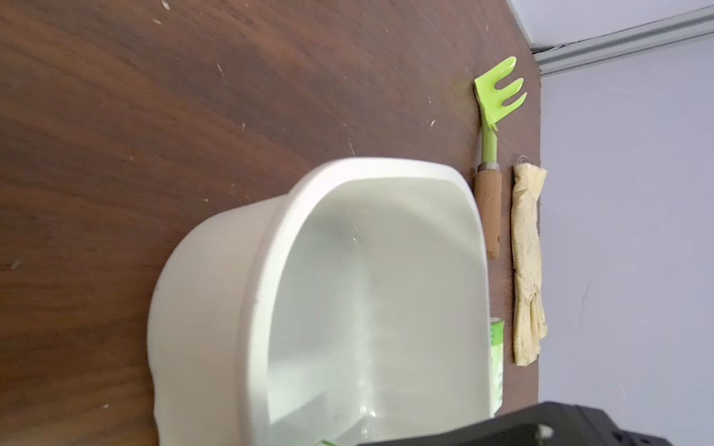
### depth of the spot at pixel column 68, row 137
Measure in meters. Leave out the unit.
0.104

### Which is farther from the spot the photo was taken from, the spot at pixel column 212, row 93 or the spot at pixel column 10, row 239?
spot at pixel column 212, row 93

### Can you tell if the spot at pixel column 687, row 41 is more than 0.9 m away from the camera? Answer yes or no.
No

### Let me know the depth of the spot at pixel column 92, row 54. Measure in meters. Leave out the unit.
0.111

